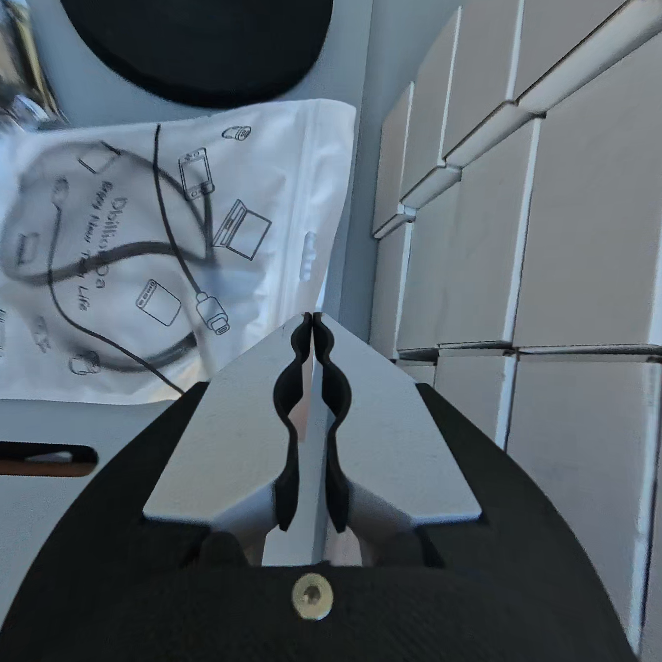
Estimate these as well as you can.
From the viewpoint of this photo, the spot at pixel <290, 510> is 77 millimetres away.
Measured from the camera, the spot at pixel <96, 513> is 60 millimetres away.
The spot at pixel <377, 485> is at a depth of 68 millimetres.
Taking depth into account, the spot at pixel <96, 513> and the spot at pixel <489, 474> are 74 millimetres apart.
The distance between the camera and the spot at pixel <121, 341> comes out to 203 millimetres.
